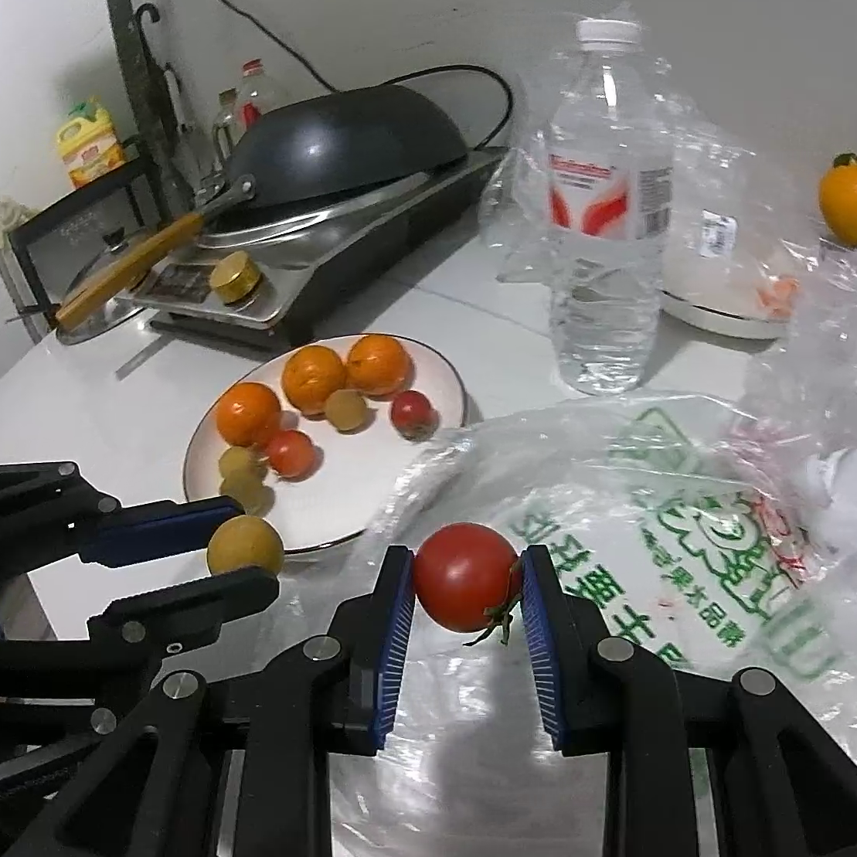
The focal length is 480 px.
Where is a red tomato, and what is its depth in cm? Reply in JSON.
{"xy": [465, 576], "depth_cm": 10.9}
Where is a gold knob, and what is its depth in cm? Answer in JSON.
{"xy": [235, 278], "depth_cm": 30.4}
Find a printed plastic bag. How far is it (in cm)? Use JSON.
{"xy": [689, 562], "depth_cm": 20.9}
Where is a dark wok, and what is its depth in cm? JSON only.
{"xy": [349, 145], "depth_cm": 40.0}
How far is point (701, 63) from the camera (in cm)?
35.7
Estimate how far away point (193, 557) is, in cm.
24.4
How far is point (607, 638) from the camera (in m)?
0.080
